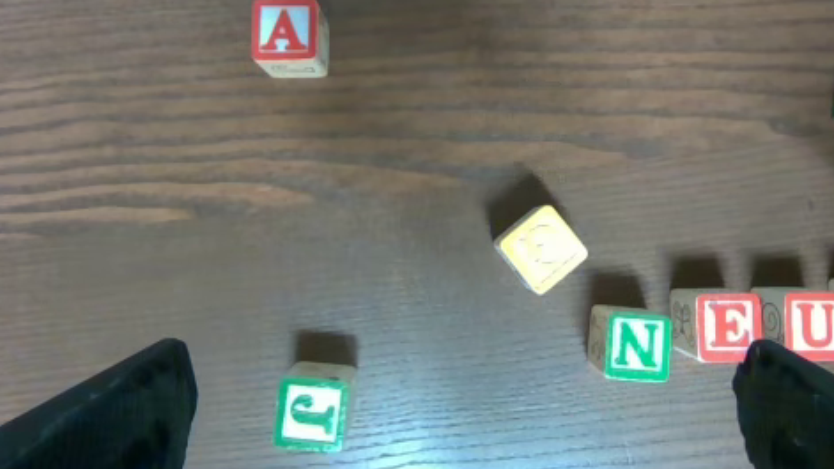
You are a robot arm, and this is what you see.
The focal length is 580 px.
Prompt: If this image were a map with north pointing down, which of the green cube located at (631, 338) or the yellow cube located at (540, 248) would lie further north?
Response: the green cube

Prompt: If the robot kept only the right half of the image, would the green cube located at (631, 338) still be visible?
Response: yes

